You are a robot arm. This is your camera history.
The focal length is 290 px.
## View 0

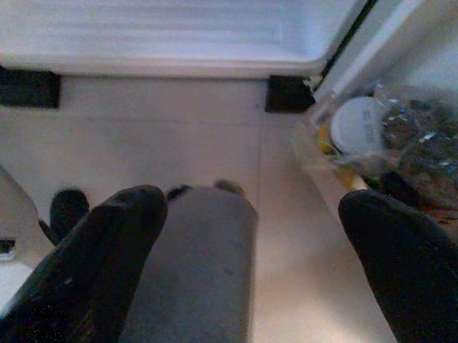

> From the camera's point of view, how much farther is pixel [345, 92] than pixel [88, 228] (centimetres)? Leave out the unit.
26.2
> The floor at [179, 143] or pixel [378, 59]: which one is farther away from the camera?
floor at [179, 143]
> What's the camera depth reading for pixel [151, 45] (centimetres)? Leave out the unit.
48.6
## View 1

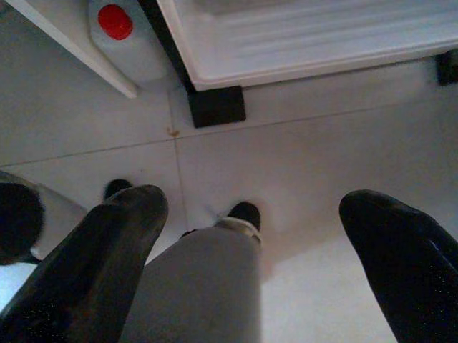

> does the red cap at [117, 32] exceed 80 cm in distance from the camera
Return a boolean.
false
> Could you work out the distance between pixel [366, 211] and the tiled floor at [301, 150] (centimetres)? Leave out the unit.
51.6
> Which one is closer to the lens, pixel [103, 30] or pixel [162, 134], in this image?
pixel [103, 30]
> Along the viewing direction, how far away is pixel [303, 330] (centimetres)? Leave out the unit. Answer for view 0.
50.9
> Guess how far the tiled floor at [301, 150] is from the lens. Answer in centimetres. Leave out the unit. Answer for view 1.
59.0
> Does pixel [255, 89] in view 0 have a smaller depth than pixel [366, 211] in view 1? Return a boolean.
false
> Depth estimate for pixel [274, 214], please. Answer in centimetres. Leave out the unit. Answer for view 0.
53.0
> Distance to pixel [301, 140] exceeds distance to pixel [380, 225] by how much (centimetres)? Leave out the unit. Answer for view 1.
50.8
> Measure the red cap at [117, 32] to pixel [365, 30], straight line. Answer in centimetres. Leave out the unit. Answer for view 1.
43.4
